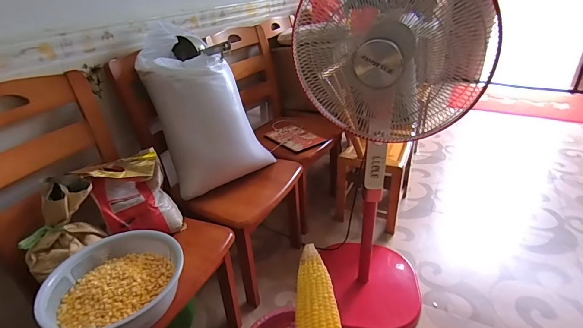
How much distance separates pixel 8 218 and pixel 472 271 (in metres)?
1.513

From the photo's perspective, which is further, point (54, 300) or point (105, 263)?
point (105, 263)

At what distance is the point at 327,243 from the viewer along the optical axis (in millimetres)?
1438

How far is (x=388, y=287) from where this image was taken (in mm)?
1246

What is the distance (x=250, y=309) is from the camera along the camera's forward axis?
1222 millimetres

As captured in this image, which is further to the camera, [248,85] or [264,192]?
[248,85]

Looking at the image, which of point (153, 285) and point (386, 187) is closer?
point (153, 285)

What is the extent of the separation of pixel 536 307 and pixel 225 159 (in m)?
1.195

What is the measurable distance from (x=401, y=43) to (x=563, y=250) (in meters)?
1.221

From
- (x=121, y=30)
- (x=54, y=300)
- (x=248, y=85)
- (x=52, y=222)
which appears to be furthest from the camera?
(x=248, y=85)

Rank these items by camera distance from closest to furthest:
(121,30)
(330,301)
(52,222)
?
(330,301) → (52,222) → (121,30)

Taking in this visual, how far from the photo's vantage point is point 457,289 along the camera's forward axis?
4.175ft

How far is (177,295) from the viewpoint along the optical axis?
79.5cm

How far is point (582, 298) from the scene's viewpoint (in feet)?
3.934

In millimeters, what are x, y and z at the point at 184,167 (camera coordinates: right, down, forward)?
(-356, 11, 1127)

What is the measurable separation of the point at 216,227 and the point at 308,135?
25.56 inches

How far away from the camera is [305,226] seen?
1.506 meters

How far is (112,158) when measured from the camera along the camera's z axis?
1.023 meters

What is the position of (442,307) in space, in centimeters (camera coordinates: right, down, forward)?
(54.0, 51.4, 121.0)

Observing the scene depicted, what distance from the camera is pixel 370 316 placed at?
113.8 centimetres

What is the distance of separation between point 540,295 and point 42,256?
1564 millimetres

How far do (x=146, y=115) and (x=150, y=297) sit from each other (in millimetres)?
623

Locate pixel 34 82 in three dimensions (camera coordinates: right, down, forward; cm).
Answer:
(-65.7, -20.9, 86.3)
